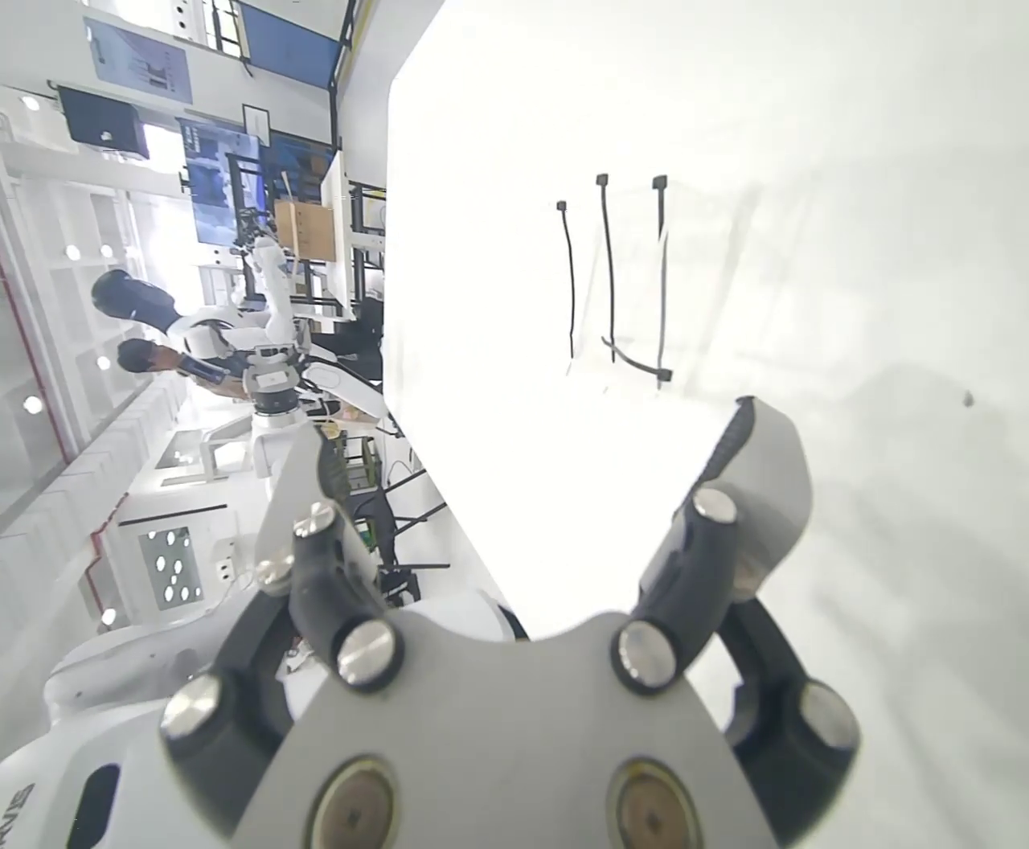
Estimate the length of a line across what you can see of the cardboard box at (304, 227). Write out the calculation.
Real span ≈ 23.4 cm
Edge pixels: (302, 258), (307, 203)
Span in the image = sqrt((307 - 302)^2 + (258 - 203)^2) = 55 px
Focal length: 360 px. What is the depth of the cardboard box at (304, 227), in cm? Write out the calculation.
Distance from the camera = focal length * real span / span in the image = 360 * 23.4 / 55 = 153.2 cm
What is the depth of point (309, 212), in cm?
158.8
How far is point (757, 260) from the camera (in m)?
0.154
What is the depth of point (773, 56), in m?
0.143
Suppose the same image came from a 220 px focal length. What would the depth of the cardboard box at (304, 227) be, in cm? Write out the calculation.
Distance from the camera = focal length * real span / span in the image = 220 * 23.4 / 55 = 93.6 cm
